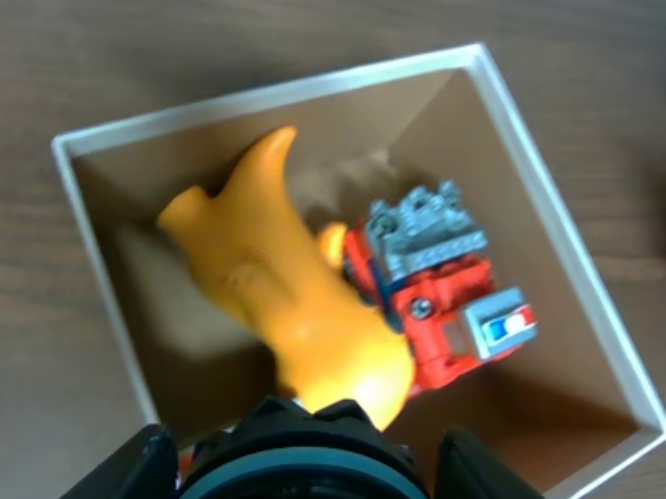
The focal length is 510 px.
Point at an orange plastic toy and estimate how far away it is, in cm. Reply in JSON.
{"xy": [262, 270], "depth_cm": 21.6}
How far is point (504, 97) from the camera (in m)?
0.225
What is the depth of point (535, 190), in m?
0.222
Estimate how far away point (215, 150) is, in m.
0.225
